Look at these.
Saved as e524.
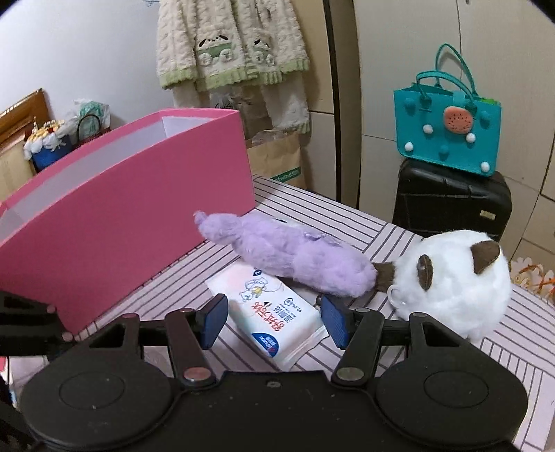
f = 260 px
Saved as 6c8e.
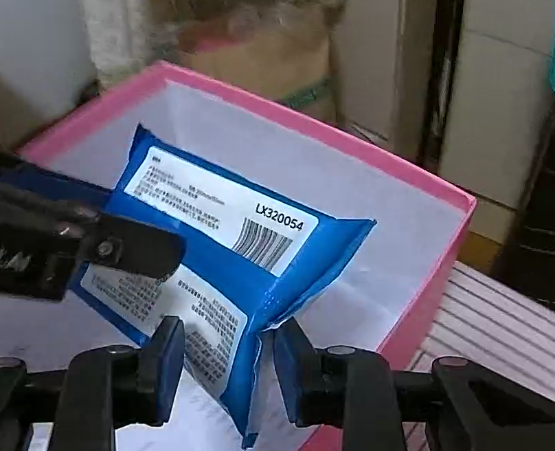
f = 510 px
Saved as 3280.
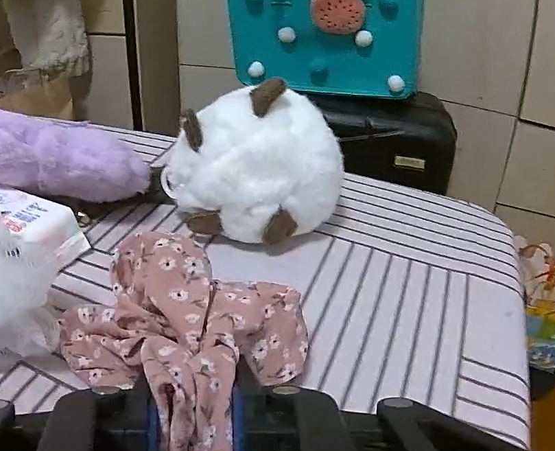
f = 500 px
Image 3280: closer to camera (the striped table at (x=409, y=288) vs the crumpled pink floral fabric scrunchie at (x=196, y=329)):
the crumpled pink floral fabric scrunchie
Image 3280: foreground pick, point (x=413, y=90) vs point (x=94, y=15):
point (x=413, y=90)
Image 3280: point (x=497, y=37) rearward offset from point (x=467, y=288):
60.6 cm
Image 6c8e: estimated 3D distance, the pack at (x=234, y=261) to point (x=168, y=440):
14.3 cm
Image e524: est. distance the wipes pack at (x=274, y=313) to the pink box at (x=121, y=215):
13.7 cm
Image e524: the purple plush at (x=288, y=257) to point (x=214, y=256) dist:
10.1 cm
